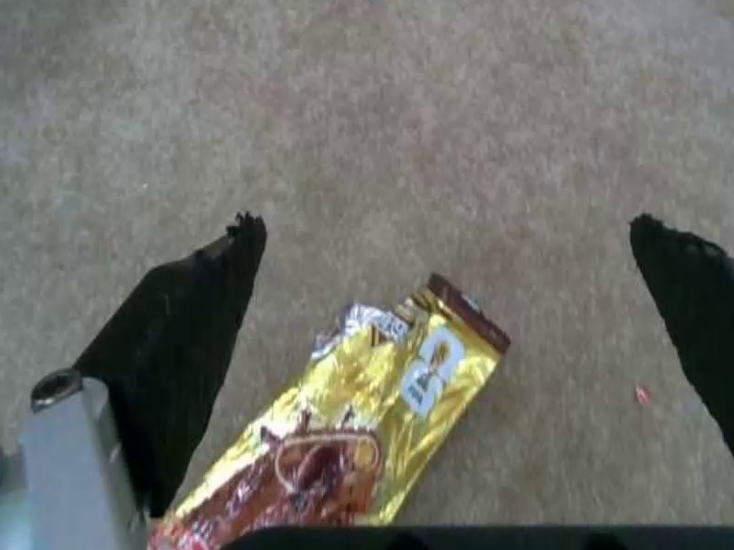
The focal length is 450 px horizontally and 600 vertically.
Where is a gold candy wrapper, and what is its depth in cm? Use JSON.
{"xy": [356, 418], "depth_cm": 20.5}
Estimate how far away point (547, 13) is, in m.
0.321
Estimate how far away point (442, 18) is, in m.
0.309
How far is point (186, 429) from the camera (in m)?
0.084
